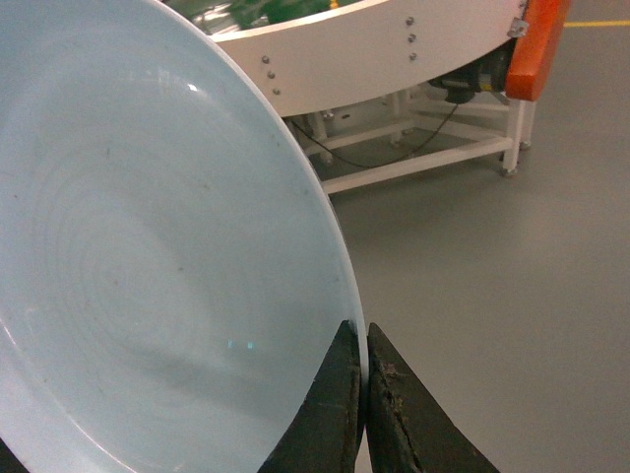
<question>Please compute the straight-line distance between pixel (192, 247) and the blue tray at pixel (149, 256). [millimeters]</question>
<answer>The distance is about 23 mm.</answer>
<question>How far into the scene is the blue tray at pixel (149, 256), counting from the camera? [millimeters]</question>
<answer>I'd say 130 mm.</answer>
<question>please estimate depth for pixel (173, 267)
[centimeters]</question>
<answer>Looks like 12.8 cm.</answer>
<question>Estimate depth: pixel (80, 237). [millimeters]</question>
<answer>It's roughly 139 mm from the lens.</answer>
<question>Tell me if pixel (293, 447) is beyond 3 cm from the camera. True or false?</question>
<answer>true</answer>
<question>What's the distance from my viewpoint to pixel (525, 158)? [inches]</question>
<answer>That's 67.5 in.</answer>
